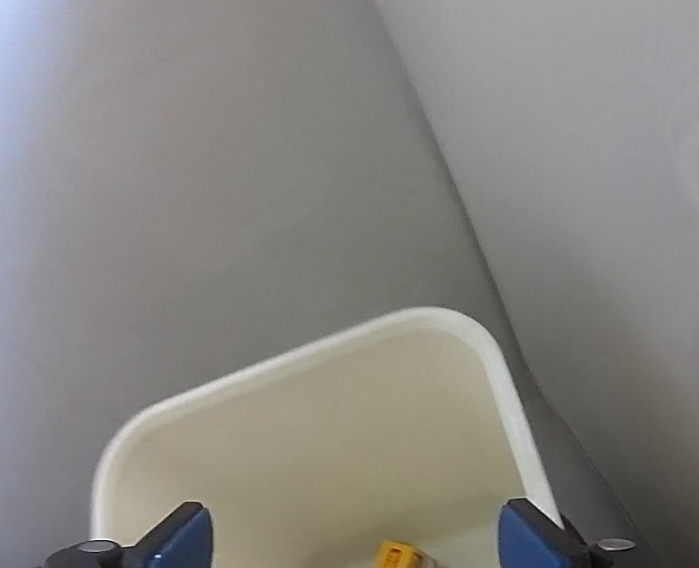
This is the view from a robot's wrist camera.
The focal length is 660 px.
What's the distance to the spot at pixel (273, 316) from the camera position?
512mm
In terms of distance to the camera, which is greater: the spot at pixel (320, 109) or the spot at pixel (2, 90)?
The spot at pixel (320, 109)
Find the depth of the spot at pixel (270, 164).
433mm
